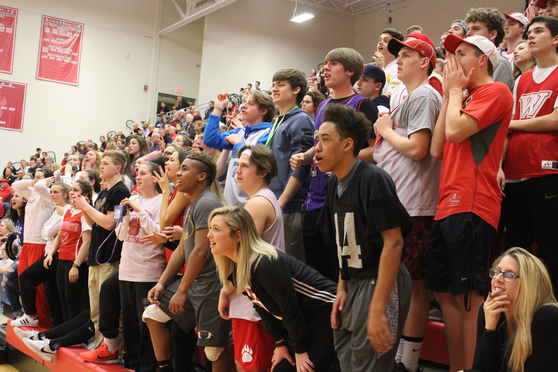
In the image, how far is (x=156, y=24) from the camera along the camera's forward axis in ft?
56.5

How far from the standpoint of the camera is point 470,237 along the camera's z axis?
1902 millimetres

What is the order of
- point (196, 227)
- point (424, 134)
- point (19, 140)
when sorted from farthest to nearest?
point (19, 140), point (196, 227), point (424, 134)

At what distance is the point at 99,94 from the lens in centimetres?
1631

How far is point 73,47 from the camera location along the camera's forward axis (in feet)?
51.1

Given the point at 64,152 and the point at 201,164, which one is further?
the point at 64,152

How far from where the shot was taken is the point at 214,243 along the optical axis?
7.70 feet

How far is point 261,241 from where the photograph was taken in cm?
233

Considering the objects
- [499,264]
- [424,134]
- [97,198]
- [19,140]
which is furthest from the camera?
[19,140]

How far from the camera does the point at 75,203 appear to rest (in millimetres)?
3771

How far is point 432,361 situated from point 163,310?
5.44 ft

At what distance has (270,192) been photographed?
2.61 m

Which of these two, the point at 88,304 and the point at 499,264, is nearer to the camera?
the point at 499,264

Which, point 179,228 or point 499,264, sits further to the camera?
point 179,228

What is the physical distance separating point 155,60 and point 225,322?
53.0 ft

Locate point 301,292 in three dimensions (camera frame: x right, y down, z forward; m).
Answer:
(0.11, 0.52, 2.23)

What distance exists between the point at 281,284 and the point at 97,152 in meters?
4.29

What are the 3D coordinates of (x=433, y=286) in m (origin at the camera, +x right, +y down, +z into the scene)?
(0.69, 0.45, 2.03)

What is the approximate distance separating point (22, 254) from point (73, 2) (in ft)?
42.2

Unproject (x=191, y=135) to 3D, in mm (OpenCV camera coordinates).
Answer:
(-1844, -1072, 9672)

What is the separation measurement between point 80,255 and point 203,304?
78.9 inches

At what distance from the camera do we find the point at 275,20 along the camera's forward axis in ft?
55.4

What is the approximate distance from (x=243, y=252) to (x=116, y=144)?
10.2 m
